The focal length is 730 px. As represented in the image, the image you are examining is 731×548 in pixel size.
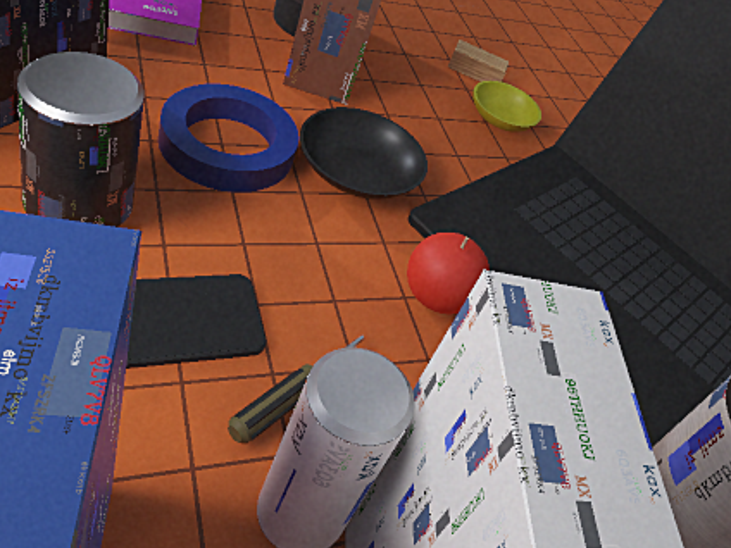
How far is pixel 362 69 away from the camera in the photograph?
0.784 metres

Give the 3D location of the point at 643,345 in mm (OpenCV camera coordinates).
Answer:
(234, 60, 604)

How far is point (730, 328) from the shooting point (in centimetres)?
65.2

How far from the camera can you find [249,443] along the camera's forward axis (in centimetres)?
46.3

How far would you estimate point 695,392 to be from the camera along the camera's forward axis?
23.05 inches

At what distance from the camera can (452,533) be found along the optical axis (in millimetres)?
285

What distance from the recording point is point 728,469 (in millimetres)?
372

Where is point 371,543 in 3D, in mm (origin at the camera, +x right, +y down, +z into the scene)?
(4, 139, 388)

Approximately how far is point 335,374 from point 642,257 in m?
0.439

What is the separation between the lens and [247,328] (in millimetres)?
509

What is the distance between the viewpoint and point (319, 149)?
2.170 ft

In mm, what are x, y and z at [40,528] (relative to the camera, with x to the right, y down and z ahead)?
(-84, 66, 200)

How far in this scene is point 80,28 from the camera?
579mm
